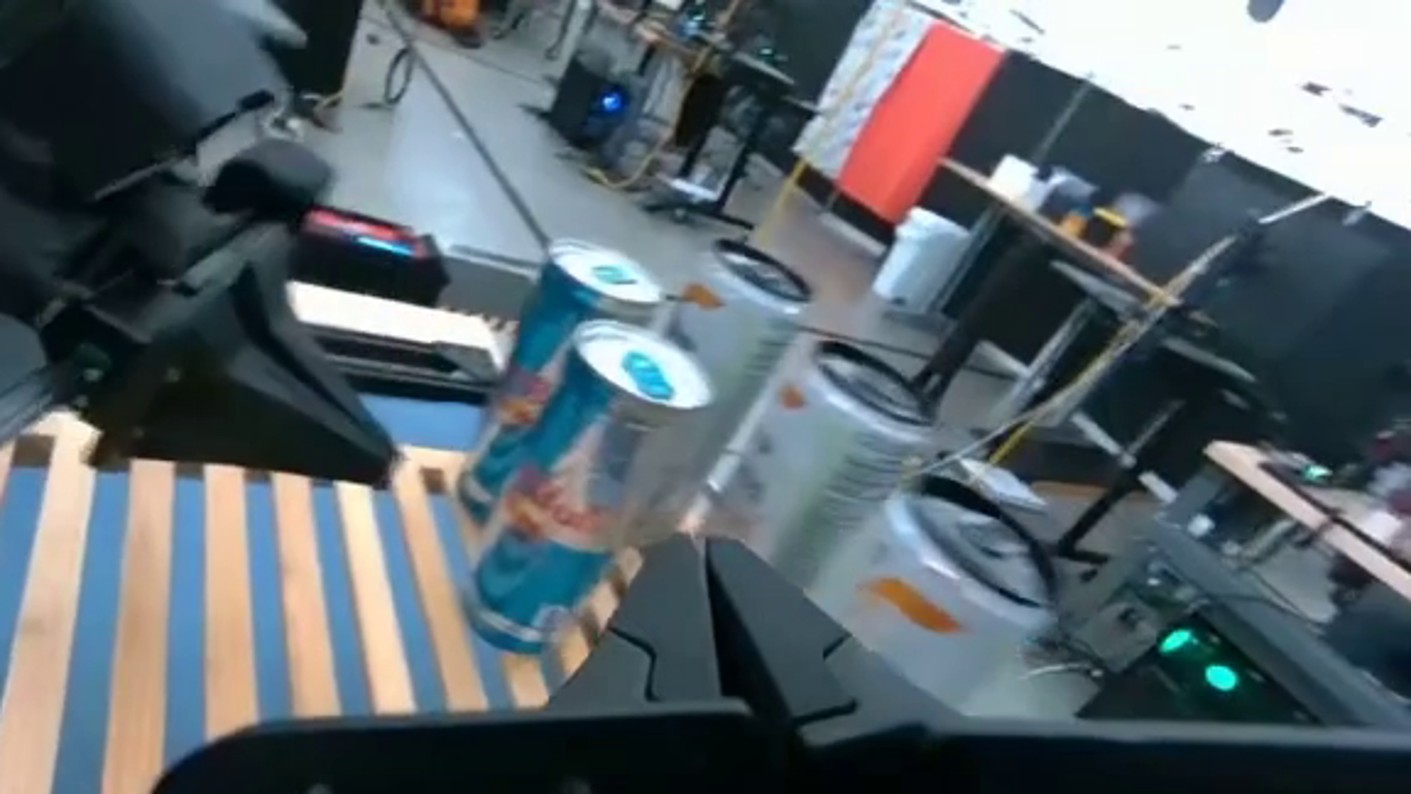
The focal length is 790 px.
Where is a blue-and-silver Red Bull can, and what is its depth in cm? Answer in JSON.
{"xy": [603, 471], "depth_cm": 29.0}
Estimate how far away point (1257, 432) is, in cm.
259.3
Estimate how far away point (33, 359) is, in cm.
16.7
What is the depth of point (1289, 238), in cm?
243.7
